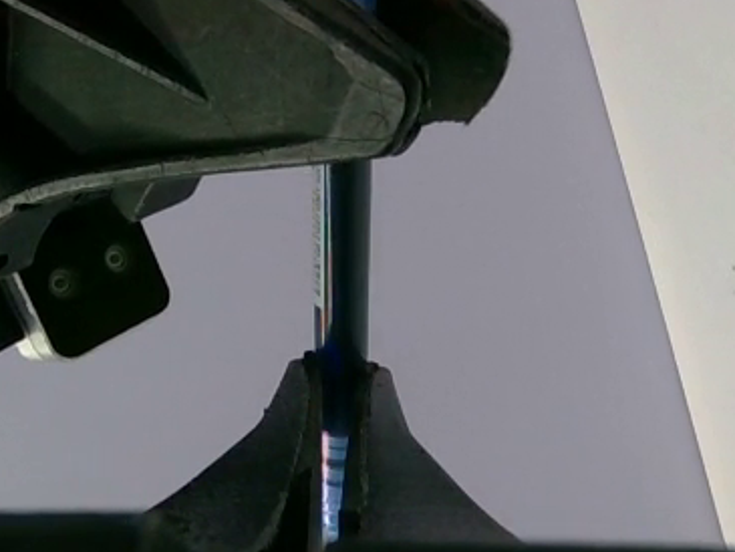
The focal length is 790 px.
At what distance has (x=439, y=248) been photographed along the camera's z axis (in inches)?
26.37

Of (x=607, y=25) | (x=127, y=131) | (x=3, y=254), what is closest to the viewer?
(x=127, y=131)

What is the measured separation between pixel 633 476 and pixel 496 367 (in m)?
0.14

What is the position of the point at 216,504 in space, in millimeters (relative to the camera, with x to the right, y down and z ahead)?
(-16, 24, 82)

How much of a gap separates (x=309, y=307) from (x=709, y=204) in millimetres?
324

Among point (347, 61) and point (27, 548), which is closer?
point (27, 548)

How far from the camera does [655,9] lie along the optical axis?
0.52 meters

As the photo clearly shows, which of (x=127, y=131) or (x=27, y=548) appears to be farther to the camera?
(x=127, y=131)

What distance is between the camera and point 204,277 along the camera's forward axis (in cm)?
67.5

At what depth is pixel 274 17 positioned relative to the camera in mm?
101

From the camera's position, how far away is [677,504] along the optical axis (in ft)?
2.09

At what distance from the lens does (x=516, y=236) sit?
668 millimetres

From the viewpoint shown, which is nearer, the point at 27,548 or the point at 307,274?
the point at 27,548

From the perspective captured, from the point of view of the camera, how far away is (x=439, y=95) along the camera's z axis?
118 mm

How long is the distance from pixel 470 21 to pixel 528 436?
0.57 m

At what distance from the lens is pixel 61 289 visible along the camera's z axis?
0.717 feet

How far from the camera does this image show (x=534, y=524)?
0.64 m

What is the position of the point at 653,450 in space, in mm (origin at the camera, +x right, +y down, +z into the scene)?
(236, 144, 643)

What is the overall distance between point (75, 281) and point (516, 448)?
0.49m

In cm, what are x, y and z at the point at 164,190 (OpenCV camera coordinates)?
(-5.0, -2.1, 19.4)

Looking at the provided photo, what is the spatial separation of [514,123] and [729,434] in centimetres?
30.4

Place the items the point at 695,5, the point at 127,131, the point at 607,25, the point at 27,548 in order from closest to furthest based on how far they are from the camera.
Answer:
the point at 27,548
the point at 127,131
the point at 695,5
the point at 607,25

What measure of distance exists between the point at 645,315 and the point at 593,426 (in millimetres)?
103
